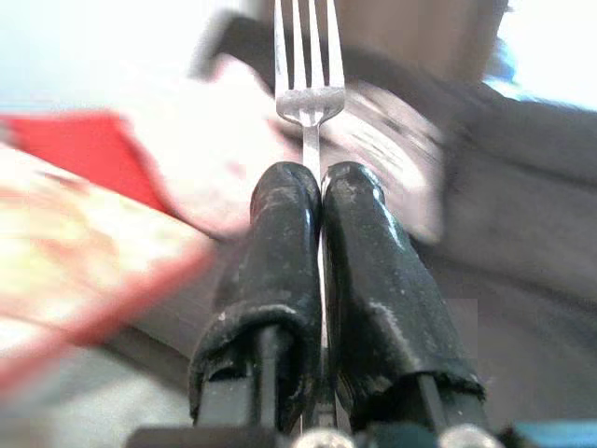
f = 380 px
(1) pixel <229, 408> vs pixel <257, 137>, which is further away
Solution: Pixel <257, 137> is more distant.
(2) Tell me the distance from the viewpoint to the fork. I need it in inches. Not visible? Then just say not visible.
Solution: The camera is 4.7 inches from the fork.
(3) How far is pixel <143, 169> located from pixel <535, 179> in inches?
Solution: Estimated: 37.4 inches.
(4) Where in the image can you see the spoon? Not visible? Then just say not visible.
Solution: not visible
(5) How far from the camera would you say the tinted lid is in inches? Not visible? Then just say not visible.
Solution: not visible
